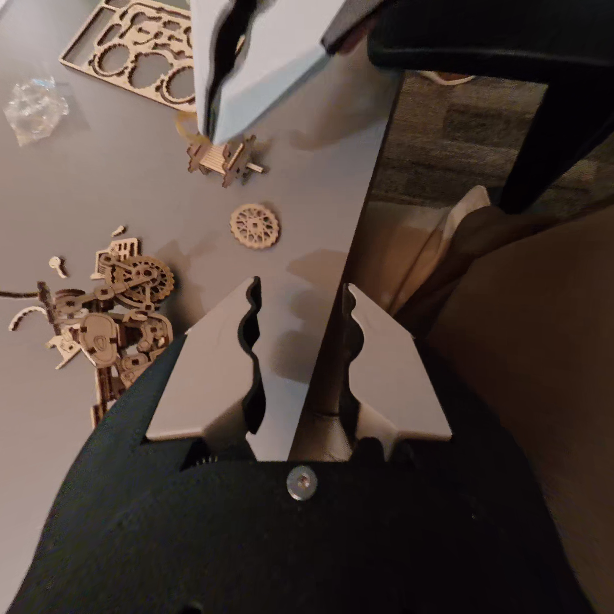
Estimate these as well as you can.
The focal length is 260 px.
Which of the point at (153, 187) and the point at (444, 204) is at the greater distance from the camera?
The point at (444, 204)
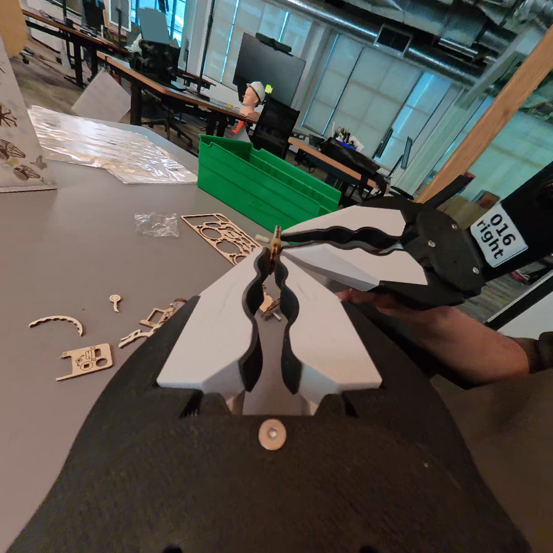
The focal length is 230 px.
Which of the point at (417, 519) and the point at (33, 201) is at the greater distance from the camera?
The point at (33, 201)
